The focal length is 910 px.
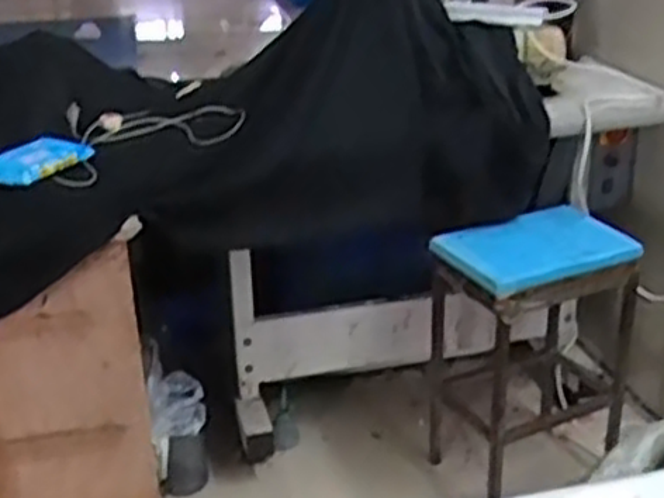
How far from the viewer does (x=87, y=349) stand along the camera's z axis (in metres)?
1.561

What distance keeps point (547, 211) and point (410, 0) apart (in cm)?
47.3

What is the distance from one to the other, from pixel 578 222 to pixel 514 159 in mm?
167

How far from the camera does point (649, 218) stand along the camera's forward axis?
1.818 metres

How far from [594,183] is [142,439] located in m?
1.042

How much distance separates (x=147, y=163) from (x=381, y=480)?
0.808 m

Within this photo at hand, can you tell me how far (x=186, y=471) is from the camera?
6.076 ft

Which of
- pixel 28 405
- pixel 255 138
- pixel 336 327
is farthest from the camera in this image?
pixel 336 327

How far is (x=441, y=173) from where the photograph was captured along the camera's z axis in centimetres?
173.8

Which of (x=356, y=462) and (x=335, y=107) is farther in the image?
(x=356, y=462)

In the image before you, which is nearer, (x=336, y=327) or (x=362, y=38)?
(x=362, y=38)

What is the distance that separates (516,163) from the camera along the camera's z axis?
1696 millimetres

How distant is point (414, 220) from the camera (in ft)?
5.928

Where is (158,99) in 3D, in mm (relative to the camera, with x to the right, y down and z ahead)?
(-334, -288, 1750)

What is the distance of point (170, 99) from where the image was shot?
5.712 feet

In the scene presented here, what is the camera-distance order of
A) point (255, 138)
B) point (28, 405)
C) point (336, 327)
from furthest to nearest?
point (336, 327)
point (255, 138)
point (28, 405)

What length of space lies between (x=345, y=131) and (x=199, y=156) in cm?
28.0

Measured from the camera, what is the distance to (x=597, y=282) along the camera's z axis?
5.322ft

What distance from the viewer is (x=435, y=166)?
1733mm

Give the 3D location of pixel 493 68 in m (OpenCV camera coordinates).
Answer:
(0.297, -0.333, 1.681)

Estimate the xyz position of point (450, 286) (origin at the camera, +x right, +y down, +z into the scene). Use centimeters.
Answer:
(21.9, 6.9, 168.1)

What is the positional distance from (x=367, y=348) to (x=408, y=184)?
374 millimetres

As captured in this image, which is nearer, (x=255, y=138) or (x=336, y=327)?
(x=255, y=138)
